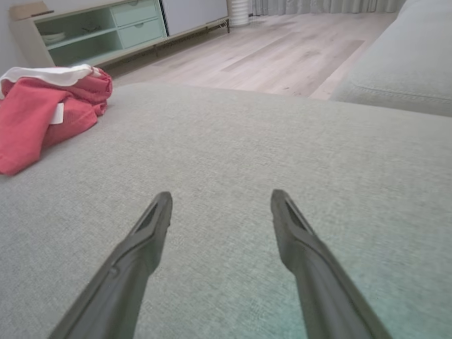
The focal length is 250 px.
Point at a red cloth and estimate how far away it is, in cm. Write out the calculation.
Pixel: (23, 133)
Opposite edges: (22, 77), (62, 140)
Size in pixels = √((62 − 22)² + (140 − 77)²) = 75 px
Physical size ≈ 8.8 cm
Depth = focal length × physical size / size in pixels = 250 × 8.8 / 75 = 29.3 cm
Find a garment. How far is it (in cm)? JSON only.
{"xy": [7, 114], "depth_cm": 28.3}
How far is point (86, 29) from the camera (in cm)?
181.8
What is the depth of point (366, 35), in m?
1.97
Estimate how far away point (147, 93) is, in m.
0.42
